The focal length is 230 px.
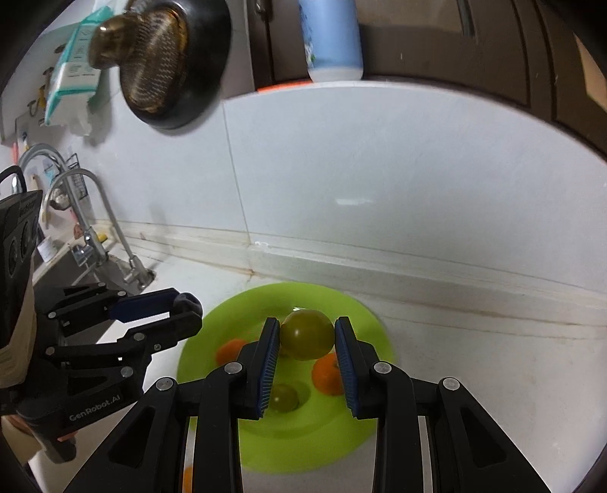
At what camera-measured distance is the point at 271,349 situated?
0.09 m

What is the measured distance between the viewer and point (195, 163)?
27.8 centimetres

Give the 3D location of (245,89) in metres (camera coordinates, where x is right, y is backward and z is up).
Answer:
(-0.078, -0.232, 0.219)

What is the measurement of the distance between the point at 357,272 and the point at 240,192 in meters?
0.18

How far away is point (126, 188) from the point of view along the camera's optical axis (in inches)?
14.80

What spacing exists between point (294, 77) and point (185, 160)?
0.615ft

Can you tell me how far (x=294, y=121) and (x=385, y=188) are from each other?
114 millimetres

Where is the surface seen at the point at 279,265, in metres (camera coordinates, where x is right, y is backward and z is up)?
(-0.037, -0.316, -0.006)

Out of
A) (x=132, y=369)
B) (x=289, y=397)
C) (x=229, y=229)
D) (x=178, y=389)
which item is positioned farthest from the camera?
(x=229, y=229)

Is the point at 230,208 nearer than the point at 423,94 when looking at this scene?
No

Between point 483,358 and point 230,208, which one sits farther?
point 230,208

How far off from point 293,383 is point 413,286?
17.4 cm

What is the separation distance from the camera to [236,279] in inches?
13.31

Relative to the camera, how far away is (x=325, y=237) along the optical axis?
28.0 centimetres

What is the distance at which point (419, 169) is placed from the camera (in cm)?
19.2

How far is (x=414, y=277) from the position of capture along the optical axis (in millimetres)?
251

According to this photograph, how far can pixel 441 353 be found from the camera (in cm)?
20.9
